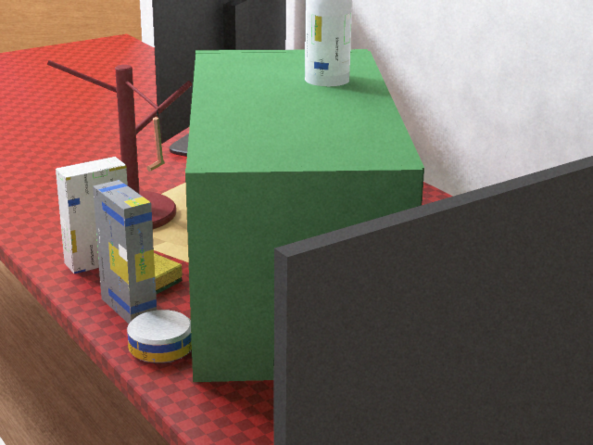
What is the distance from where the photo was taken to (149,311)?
1.39 metres

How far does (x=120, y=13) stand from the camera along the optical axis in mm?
3957

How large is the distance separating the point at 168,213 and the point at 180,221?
0.02 m

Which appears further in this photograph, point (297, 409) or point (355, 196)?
point (355, 196)

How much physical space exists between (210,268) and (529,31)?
73.3cm

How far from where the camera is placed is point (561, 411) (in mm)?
1206

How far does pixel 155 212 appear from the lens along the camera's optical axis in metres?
1.72

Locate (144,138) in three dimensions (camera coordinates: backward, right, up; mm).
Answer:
(-2077, -304, 167)

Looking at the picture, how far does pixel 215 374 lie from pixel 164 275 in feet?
0.82

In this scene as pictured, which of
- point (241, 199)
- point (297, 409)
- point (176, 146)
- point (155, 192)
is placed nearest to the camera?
point (297, 409)

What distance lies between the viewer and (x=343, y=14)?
56.66 inches

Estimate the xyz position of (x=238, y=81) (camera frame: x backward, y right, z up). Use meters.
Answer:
(-1.495, -0.083, 0.203)

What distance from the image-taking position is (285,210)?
120.6 cm

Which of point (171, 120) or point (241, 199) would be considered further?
point (171, 120)

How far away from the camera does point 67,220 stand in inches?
60.01

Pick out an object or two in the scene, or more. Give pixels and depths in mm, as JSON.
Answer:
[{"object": "box", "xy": [125, 249], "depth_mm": 1370}, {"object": "can", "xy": [159, 336], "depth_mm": 1327}]

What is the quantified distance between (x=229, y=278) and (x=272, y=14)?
1.02 meters

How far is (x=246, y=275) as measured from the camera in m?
1.24
